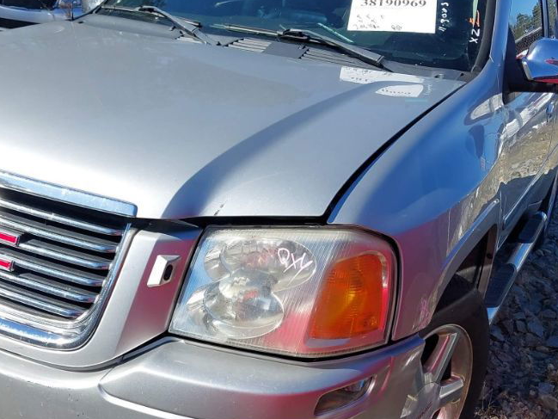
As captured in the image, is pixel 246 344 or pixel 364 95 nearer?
pixel 246 344

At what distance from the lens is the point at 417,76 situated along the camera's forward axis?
2680mm

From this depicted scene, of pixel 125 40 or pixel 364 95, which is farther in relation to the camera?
pixel 125 40

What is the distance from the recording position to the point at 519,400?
325 centimetres

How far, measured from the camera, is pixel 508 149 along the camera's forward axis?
2.79m

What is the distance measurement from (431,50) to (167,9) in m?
1.13

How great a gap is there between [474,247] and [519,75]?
32.4 inches

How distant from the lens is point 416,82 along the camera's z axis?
2.60 metres

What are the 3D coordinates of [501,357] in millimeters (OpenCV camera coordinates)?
(1012, 675, 3642)

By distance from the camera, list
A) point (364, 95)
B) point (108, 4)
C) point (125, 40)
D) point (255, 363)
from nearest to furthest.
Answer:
point (255, 363)
point (364, 95)
point (125, 40)
point (108, 4)

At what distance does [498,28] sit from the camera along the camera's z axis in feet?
9.59

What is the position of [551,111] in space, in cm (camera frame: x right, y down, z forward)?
(127, -46, 373)

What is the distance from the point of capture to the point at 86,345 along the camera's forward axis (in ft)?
5.81

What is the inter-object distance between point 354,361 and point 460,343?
710mm

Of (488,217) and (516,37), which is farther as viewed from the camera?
(516,37)

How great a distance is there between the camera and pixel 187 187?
178cm

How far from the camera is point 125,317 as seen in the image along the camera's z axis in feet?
5.74

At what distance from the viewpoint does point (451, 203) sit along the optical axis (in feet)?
6.82

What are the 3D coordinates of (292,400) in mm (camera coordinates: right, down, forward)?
(28, 413, 1689)

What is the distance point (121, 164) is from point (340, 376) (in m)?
0.70

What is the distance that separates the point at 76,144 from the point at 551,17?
125 inches

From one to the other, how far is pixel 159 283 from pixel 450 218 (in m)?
0.80

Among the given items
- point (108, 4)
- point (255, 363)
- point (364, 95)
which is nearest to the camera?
point (255, 363)
